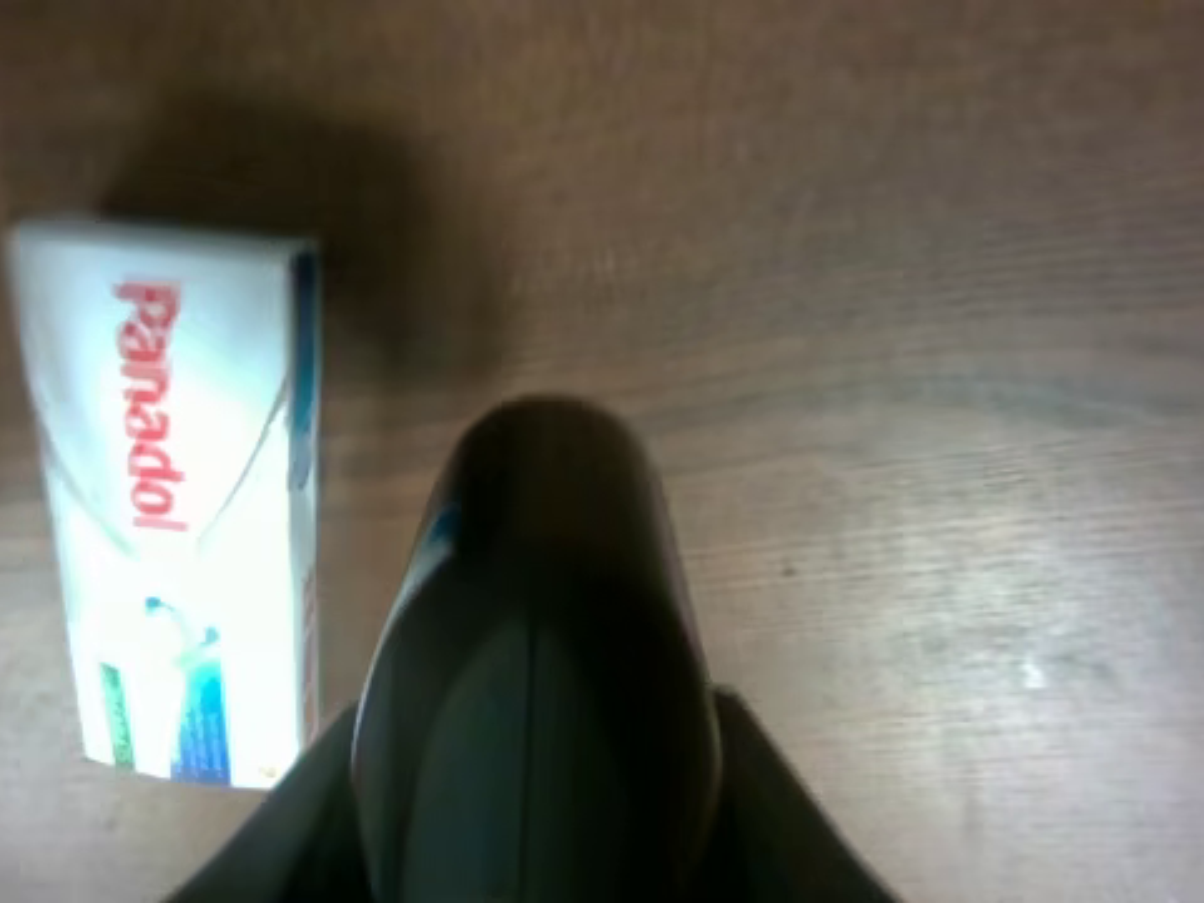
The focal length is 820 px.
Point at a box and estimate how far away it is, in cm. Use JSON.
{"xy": [164, 312], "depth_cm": 14.4}
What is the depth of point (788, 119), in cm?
14.3
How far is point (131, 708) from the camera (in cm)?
18.0
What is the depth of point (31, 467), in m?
0.191
